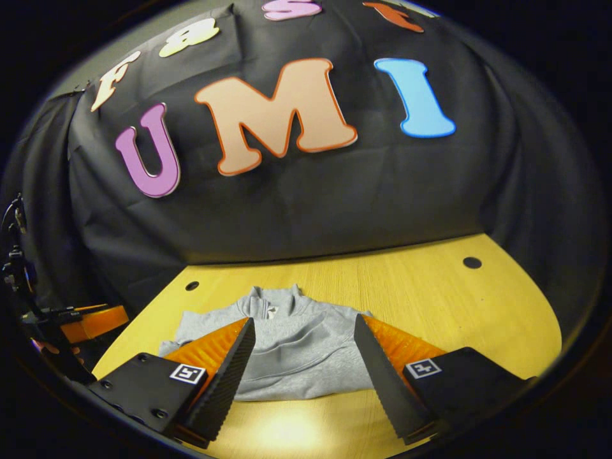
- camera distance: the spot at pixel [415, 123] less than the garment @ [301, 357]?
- No.
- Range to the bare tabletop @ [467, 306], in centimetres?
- About 28.8 cm.
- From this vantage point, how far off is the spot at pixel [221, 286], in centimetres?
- About 54.8 cm.
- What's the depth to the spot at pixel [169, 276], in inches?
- About 26.2 in.
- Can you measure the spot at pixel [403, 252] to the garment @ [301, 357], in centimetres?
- About 41.2 cm.
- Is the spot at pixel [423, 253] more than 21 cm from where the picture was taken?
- Yes.
